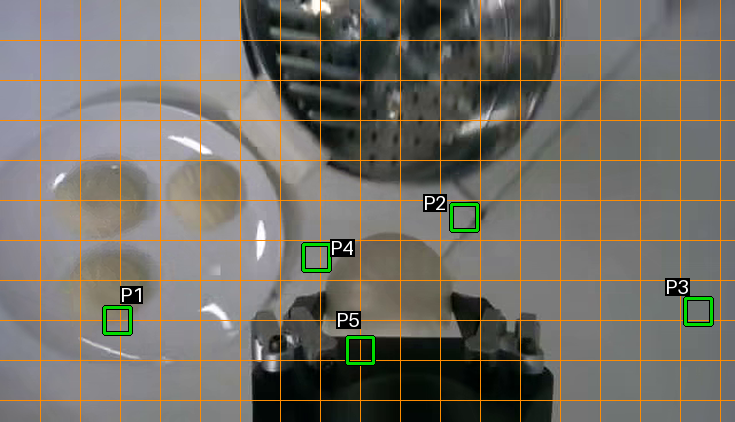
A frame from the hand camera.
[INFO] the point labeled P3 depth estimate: 82.7 centimeters.
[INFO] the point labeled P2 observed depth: 61.0 centimeters.
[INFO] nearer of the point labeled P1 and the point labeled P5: The point labeled P5.
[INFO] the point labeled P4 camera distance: 53.8 centimeters.
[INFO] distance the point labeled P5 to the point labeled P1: 42.1 centimeters.
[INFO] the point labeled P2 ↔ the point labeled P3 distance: 64.2 centimeters.
